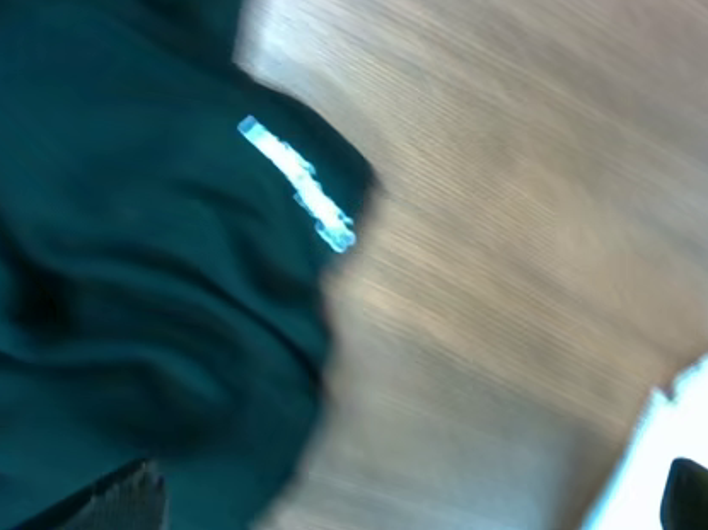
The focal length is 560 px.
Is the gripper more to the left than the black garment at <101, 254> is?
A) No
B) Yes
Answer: A
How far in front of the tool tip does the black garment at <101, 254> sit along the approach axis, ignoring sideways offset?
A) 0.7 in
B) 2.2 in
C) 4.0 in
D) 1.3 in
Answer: C
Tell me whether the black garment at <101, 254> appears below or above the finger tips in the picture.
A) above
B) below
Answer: A
